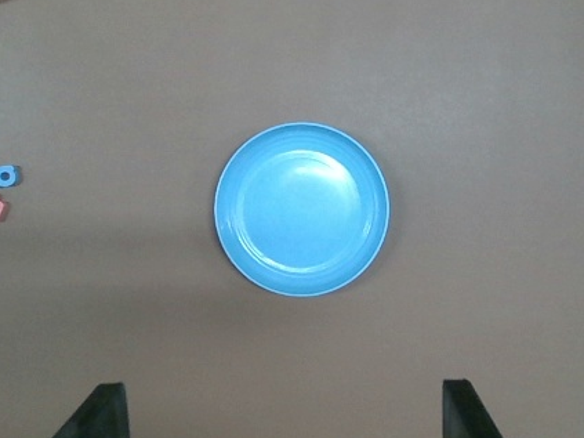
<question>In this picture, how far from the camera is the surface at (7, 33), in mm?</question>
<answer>618 mm</answer>
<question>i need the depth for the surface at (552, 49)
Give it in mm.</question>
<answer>593 mm</answer>
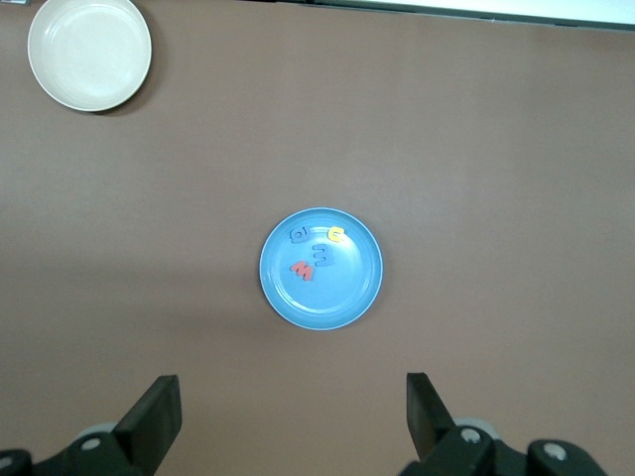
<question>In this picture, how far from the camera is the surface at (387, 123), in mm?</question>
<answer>630 mm</answer>
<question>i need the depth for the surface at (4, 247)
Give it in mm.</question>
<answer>641 mm</answer>
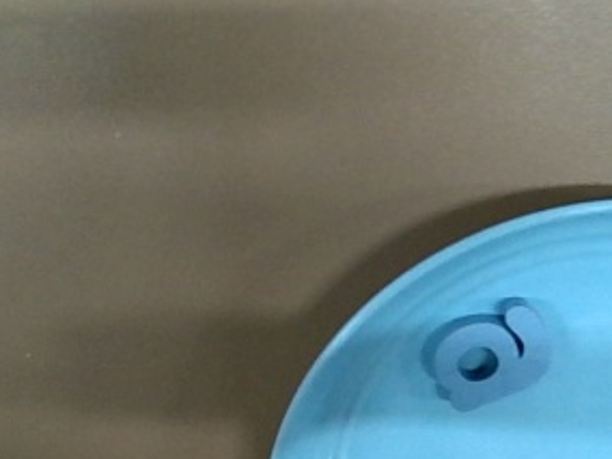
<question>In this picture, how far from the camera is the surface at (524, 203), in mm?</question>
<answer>224 mm</answer>
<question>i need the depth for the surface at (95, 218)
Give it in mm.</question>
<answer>242 mm</answer>
